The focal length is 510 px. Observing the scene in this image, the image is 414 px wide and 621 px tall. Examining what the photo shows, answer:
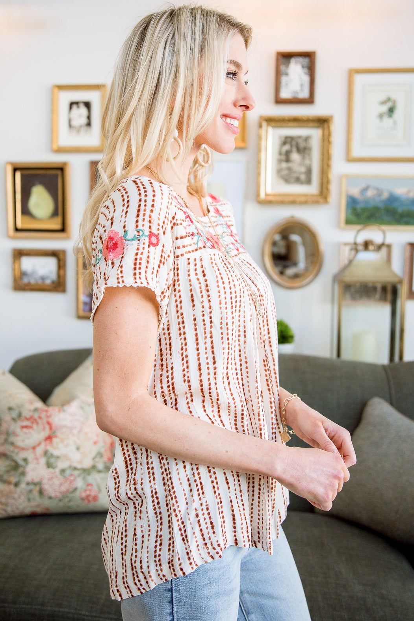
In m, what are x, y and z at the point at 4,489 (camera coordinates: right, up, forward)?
(-0.66, -0.59, 1.69)

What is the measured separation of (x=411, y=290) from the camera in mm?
2250

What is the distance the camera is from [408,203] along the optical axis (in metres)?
2.23

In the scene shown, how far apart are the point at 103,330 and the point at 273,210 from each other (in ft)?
5.73

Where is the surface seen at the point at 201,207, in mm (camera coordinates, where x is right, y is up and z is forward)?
(-11, 211, 1056)

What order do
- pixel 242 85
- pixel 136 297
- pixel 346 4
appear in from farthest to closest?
pixel 346 4, pixel 242 85, pixel 136 297

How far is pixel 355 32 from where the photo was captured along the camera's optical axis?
220 centimetres

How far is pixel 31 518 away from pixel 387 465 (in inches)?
46.3

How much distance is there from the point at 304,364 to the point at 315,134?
1016mm

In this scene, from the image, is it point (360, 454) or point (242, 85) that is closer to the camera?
point (242, 85)

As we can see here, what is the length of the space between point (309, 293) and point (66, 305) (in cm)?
113

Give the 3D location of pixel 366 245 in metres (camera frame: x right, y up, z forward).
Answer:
(0.63, 0.26, 2.05)

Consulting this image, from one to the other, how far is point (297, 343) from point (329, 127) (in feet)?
3.13

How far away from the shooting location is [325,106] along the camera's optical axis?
2.25 m

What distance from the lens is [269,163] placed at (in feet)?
7.48

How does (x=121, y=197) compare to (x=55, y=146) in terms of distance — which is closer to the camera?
(x=121, y=197)

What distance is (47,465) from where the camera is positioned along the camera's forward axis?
171 centimetres

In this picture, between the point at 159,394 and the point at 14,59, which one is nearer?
the point at 159,394

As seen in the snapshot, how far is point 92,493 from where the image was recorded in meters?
1.71

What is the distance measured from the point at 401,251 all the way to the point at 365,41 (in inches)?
35.7

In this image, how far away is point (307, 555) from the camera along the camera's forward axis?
4.92ft

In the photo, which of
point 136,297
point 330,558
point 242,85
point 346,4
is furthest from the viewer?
point 346,4

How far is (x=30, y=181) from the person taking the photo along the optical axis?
7.92 feet
